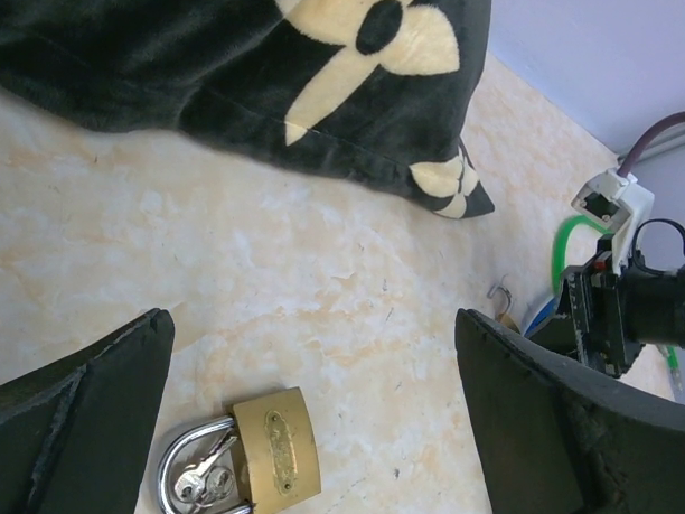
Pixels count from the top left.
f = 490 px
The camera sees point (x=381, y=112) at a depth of 0.350 meters.
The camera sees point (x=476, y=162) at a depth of 0.571 meters.
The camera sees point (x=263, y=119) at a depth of 0.316 meters.
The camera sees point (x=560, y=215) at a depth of 0.675 meters.
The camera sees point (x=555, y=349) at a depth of 0.422 meters.
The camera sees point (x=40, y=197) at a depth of 0.254 meters.
